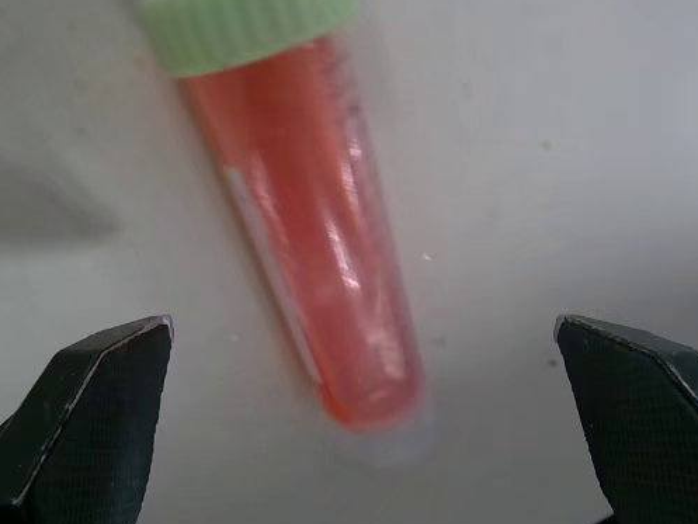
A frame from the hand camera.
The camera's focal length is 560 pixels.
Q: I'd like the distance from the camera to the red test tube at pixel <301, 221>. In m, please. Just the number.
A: 0.124
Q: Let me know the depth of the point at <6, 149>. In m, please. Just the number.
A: 0.096
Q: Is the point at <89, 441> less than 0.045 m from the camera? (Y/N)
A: N.
